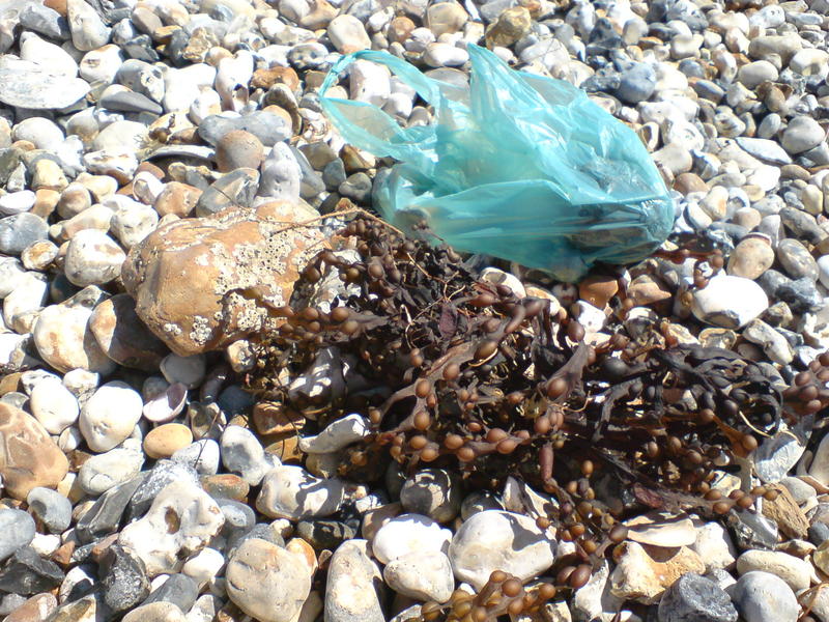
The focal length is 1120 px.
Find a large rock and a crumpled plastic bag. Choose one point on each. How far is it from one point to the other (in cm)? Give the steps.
Large rock: pixel (220, 274), depth ≈ 74.6 cm
Crumpled plastic bag: pixel (512, 169), depth ≈ 83.5 cm
Gap across the image ≈ 21.8 cm
Depth gap = 83.5 − 74.6 = 8.9 cm
Distance = √(gap across the image² + depth gap²) = √(21.8² + 8.9²) = 23.5 cm
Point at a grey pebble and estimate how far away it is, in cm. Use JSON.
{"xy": [248, 123], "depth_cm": 97.4}
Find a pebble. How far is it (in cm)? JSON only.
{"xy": [173, 528], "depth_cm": 67.0}
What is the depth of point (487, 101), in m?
0.840
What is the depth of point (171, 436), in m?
0.742
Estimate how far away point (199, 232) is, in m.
0.767
